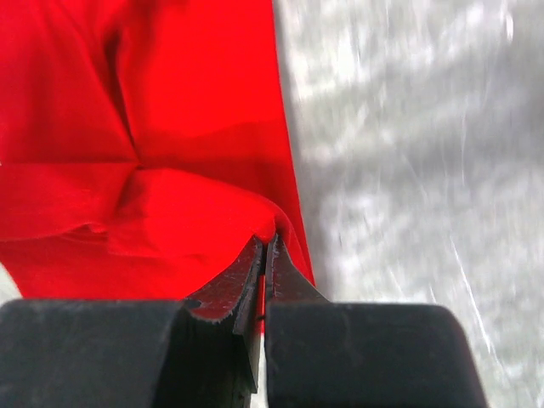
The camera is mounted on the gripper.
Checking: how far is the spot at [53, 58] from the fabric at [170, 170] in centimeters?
10 cm
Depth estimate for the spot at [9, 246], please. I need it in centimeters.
25 cm
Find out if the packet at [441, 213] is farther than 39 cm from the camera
no packet visible
